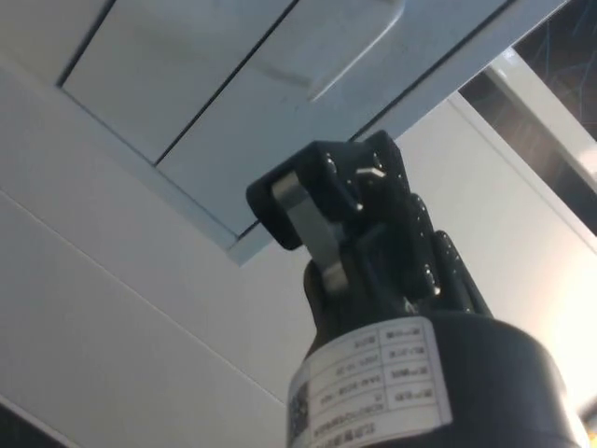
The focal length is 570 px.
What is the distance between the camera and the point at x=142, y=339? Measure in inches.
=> About 50.3 inches from the camera.
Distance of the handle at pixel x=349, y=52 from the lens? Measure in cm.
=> About 32.7 centimeters.
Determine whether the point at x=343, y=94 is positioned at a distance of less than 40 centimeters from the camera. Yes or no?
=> Yes.
